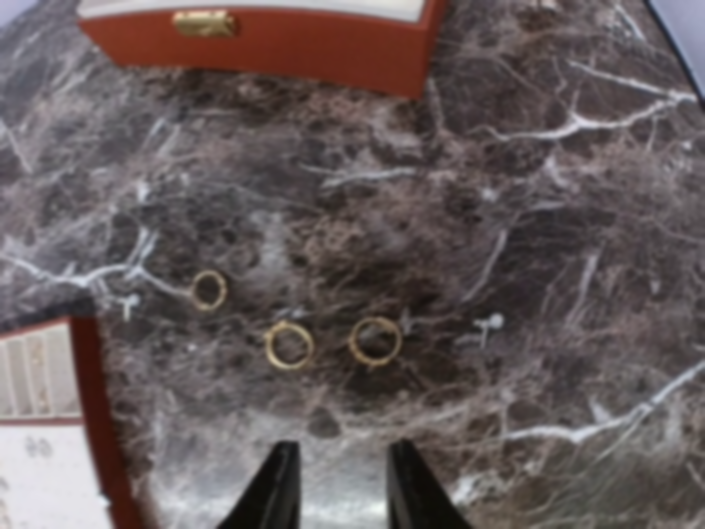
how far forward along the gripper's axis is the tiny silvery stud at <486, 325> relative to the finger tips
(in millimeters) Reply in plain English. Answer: Projected onto the approach axis, the distance from the fingertips to the tiny silvery stud at <486, 325> comes to 77 mm.
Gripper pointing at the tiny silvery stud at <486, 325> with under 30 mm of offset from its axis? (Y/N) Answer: N
